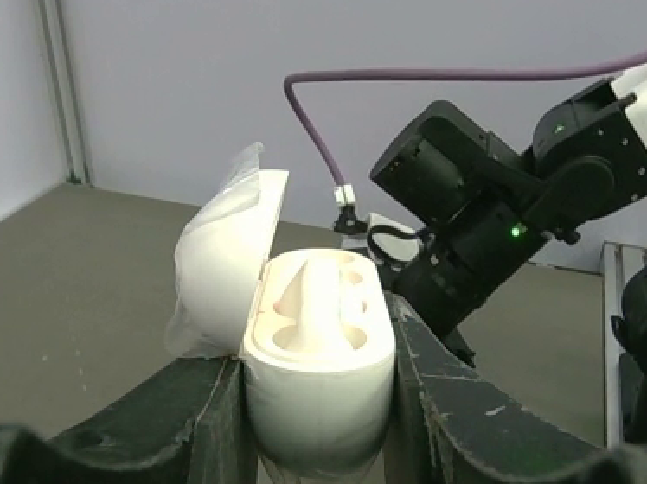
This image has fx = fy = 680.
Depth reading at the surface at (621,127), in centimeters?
Roughly 38.5 centimetres

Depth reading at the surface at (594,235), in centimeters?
Roughly 79.6 centimetres

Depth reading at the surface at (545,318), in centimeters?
Roughly 66.9 centimetres

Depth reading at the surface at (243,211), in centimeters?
Roughly 11.0 centimetres

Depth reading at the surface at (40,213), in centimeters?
Roughly 86.0 centimetres

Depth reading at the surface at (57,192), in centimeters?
Roughly 91.2 centimetres

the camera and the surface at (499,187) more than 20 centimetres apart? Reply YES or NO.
YES

